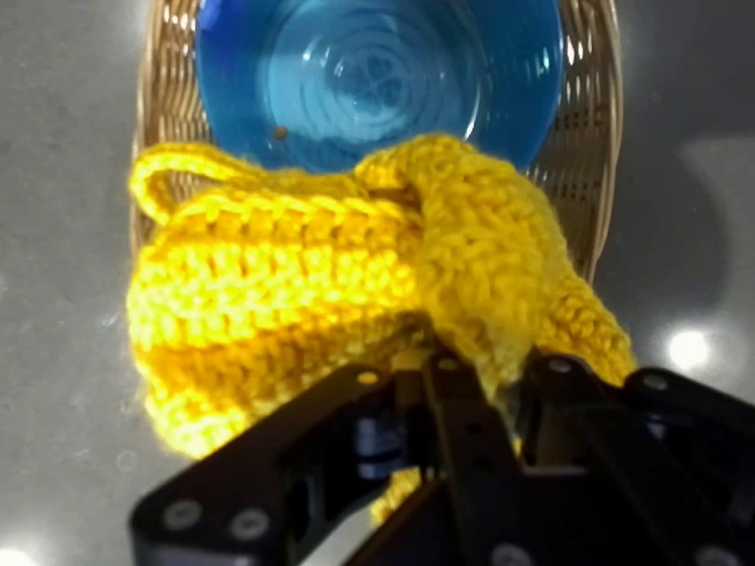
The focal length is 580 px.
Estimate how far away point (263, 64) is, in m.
0.229
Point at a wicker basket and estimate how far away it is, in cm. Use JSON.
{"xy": [594, 181], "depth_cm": 24.6}
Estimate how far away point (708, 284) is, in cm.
26.1
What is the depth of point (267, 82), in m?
0.231
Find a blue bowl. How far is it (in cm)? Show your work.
Position in the image: (370, 78)
Endpoints: (199, 86), (561, 86)
Apparent size = 561 - 199 = 362 px
Real size ≈ 14.0 cm
Distance from the camera = focal length * real size / apparent size = 580 * 14.0 / 362 = 22.4 cm
